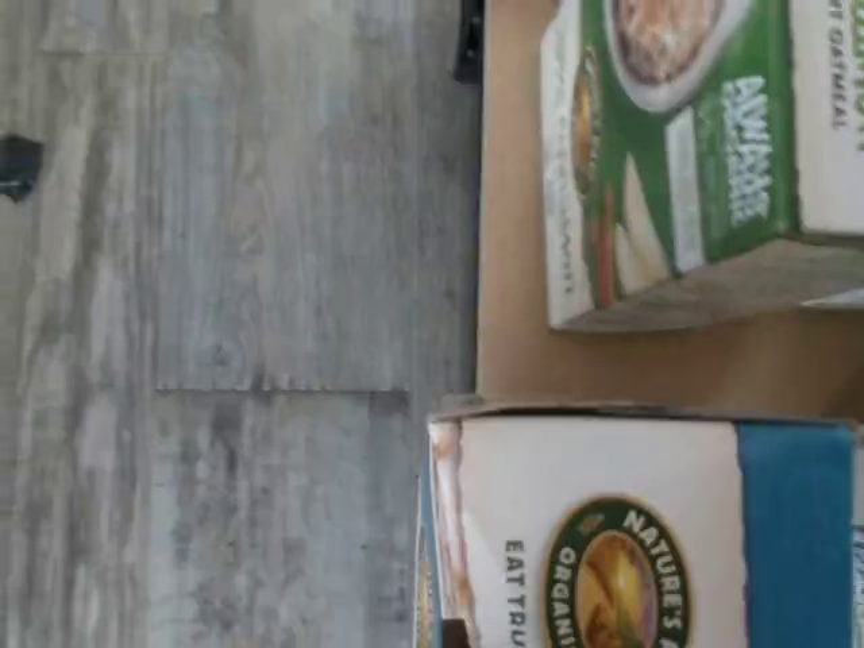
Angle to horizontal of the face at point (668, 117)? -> Approximately 87 deg
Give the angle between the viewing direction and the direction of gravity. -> Approximately 6 deg
